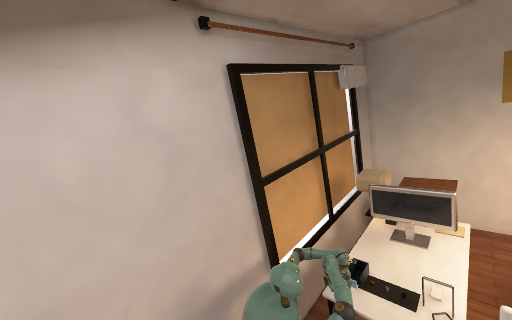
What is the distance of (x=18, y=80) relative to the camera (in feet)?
2.52

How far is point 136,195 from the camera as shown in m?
1.04

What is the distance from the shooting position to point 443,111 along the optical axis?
8.666ft

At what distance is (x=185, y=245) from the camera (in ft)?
4.00

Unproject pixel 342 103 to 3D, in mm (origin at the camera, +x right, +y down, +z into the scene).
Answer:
(1097, -716, 2688)

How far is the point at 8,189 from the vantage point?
2.475 feet

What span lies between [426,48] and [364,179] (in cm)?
191.1

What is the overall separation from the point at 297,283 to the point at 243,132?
36.54 inches

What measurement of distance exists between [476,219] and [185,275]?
357.7 cm

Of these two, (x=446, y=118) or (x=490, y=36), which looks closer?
(x=490, y=36)

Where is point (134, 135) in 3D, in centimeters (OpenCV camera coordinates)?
(-59.0, -11.9, 103.0)

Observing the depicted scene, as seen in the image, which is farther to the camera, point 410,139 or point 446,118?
point 410,139

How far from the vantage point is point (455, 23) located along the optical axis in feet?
7.74

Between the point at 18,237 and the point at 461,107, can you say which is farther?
the point at 461,107

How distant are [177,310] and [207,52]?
151.8 centimetres

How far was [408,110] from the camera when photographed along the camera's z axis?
2.88 metres

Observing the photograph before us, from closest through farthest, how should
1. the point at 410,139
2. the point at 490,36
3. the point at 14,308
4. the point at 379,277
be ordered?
the point at 14,308
the point at 379,277
the point at 490,36
the point at 410,139

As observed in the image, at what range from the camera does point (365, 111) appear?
3165 mm

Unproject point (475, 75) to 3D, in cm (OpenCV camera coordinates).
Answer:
(245.2, -94.4, 236.9)

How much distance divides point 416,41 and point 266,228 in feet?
9.64

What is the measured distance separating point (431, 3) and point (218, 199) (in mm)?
2734

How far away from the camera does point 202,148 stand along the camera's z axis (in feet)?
4.22

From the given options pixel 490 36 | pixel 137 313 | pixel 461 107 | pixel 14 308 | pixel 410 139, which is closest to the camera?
pixel 14 308
